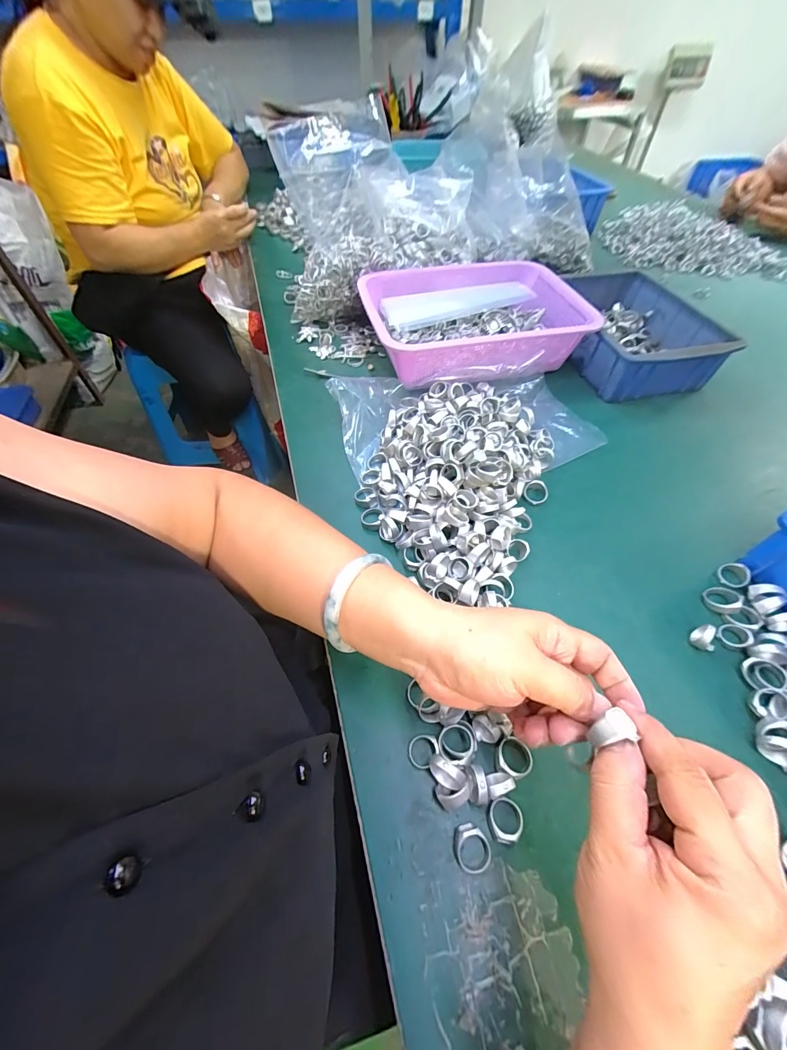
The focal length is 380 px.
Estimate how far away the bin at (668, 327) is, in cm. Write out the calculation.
Edge pixels: (577, 346), (744, 346)
True span ≈ 25.1 cm
Span in the image = 744 − 577 = 167 px
Depth = focal length × true span ÷ span in the image = 380 × 25.1 ÷ 167 = 57.1 cm
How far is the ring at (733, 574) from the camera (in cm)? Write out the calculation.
Edge pixels: (715, 576), (751, 576)
True span ≈ 3.4 cm
Span in the image = 751 − 715 = 36 px
Depth = focal length × true span ÷ span in the image = 380 × 3.4 ÷ 36 = 35.9 cm
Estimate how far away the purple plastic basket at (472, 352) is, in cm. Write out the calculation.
Edge pixels: (377, 335), (599, 312)
True span ≈ 33.0 cm
Span in the image = √((599 − 377)² + (335 − 312)²) = 223 px
Depth = focal length × true span ÷ span in the image = 380 × 33.0 ÷ 223 = 56.2 cm
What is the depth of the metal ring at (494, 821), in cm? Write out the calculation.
Edge pixels: (505, 796), (505, 845)
True span ≈ 3.2 cm
Span in the image = 845 − 796 = 49 px
Depth = focal length × true span ÷ span in the image = 380 × 3.2 ÷ 49 = 24.8 cm
